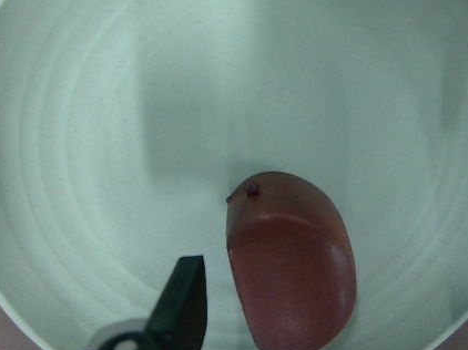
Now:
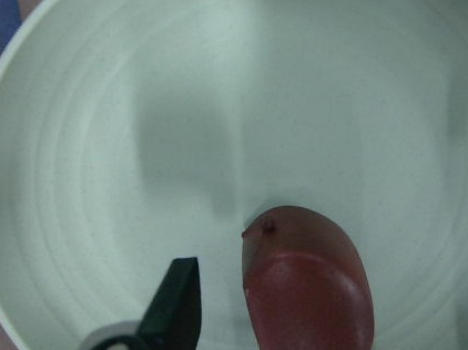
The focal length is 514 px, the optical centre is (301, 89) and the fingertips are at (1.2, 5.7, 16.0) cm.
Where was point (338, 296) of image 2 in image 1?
[321, 258]
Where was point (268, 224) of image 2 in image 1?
[253, 187]
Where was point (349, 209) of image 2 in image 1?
[334, 176]
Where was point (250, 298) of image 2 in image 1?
[233, 259]
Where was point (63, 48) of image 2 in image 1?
[46, 9]
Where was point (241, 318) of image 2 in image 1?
[224, 282]
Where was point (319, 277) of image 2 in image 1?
[303, 240]
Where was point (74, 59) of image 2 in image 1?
[58, 21]
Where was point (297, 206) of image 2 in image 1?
[283, 172]
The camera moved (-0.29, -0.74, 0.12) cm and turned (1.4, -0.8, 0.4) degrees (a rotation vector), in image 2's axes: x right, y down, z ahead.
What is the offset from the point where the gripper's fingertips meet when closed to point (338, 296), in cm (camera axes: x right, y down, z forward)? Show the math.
Same point in image 1: (321, 258)
Lens distortion: small
Without the rotation = (321, 258) rotated by (-1.4, 0.8, -0.4) degrees = (330, 272)
Disparity in y = 272 - 296 = -24 px
Pixels from centre = 272 - 89 = 183 px
Depth = (focal length * move down - pixels from centre * move ahead) / disparity = (514 * (-0.74) - 183 * 0.12) / (-24) = (-380.36 - 21.96) / (-24) = -402.32 / (-24) = 16.8 cm
Right of the camera = (x - centre x) * depth / focal length = (338 - 301) * 16.8 / 514 = 1.2 cm
Down from the camera = (y - centre y) * depth / focal length = (296 - 89) * 16.8 / 514 = 6.8 cm
From the fingertips = (right, down, depth) - fingertips = (1.2, 6.8, 16.8) - (1.2, 5.7, 16.0) = (0.0, 1.1, 0.8) cm
If I closed now, would that point be between the fingertips? maybe
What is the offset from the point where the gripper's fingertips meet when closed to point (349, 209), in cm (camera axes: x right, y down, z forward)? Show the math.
Same point in image 1: (334, 176)
Lens distortion: small
Without the rotation = (334, 176) rotated by (-1.4, 0.8, -0.4) degrees = (342, 189)
Disparity in y = 189 - 209 = -20 px
Pixels from centre = 189 - 89 = 100 px
Depth = (focal length * move down - pixels from centre * move ahead) / disparity = (514 * (-0.74) - 100 * 0.12) / (-20) = (-380.36 - 12) / (-20) = -392.36 / (-20) = 19.6 cm
Right of the camera = (x - centre x) * depth / focal length = (349 - 301) * 19.6 / 514 = 1.8 cm
Down from the camera = (y - centre y) * depth / focal length = (209 - 89) * 19.6 / 514 = 4.6 cm
From the fingertips = (right, down, depth) - fingertips = (1.8, 4.6, 19.6) - (1.2, 5.7, 16.0) = (0.6, -1.1, 3.6) cm
If I closed now, would that point be between the fingertips? no
